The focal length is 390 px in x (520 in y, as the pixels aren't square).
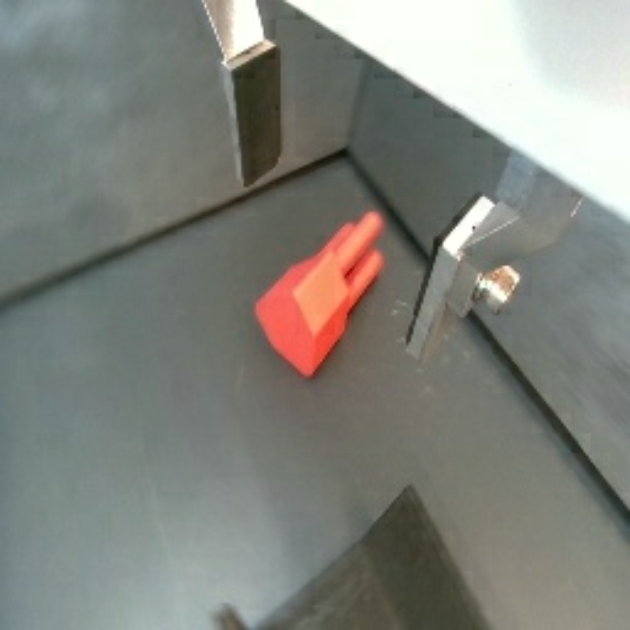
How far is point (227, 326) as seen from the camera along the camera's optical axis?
0.30 meters

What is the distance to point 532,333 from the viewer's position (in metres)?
0.27

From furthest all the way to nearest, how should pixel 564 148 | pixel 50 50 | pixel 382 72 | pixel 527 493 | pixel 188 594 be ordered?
pixel 382 72 > pixel 50 50 > pixel 527 493 > pixel 188 594 > pixel 564 148

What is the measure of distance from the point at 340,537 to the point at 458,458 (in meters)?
0.09

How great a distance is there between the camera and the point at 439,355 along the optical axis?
29.0cm

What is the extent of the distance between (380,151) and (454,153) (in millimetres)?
75

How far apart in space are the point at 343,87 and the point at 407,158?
3.68 inches

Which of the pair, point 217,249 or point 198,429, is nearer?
point 198,429

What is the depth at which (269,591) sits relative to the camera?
0.706ft

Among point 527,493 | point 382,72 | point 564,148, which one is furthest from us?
point 382,72

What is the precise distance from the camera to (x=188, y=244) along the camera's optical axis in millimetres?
342

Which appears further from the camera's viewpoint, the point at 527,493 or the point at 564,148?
the point at 527,493

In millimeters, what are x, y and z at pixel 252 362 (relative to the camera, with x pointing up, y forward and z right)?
(-25, 285, -41)

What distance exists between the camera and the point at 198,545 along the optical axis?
226 millimetres

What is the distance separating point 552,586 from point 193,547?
0.680 feet

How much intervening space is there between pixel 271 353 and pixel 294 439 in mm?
55

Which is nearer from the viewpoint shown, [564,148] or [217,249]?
[564,148]

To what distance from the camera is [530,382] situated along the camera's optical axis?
26.9 centimetres

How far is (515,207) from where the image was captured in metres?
0.10

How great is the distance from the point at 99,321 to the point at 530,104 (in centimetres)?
31.2

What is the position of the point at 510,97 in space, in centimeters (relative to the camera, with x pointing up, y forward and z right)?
(2.9, 6.6, 3.5)

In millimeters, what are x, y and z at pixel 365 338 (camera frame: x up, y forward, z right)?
(-12, 297, 44)

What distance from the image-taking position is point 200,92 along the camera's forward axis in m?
0.34
